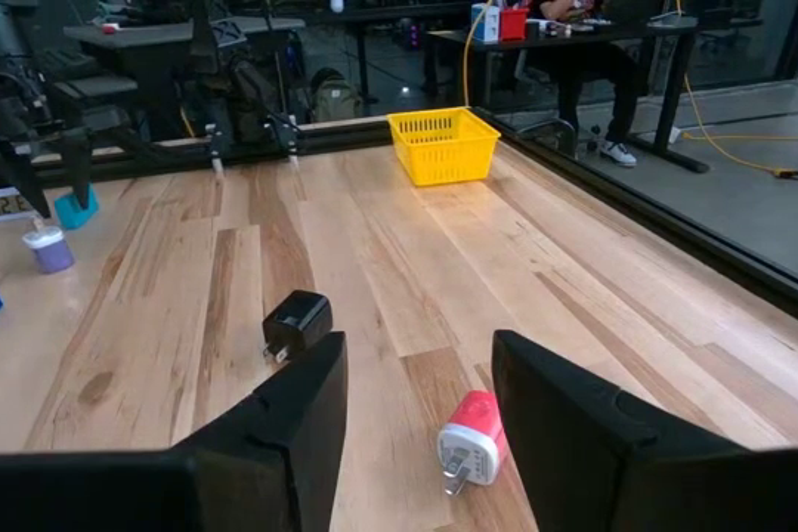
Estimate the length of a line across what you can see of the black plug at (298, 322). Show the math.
Actual size ≈ 5.7 cm
Endpoints: (264, 354), (326, 297)
Size in pixels = √((326 − 264)² + (354 − 297)²) = 84 px
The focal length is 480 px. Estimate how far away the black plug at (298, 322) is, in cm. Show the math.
Distance from the camera = focal length × actual size / size in pixels = 480 × 5.7 / 84 = 32.6 cm
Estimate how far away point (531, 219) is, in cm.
50.1
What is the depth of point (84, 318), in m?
0.390
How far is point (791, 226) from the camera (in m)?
2.558
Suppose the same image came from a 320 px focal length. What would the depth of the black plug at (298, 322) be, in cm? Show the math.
Distance from the camera = focal length × actual size / size in pixels = 320 × 5.7 / 84 = 21.7 cm
